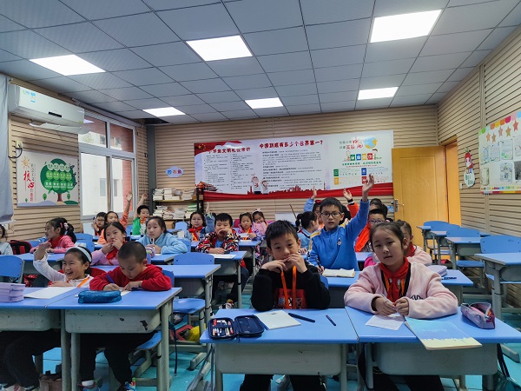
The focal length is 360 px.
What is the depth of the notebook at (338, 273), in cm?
244.4
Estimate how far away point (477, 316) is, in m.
1.442
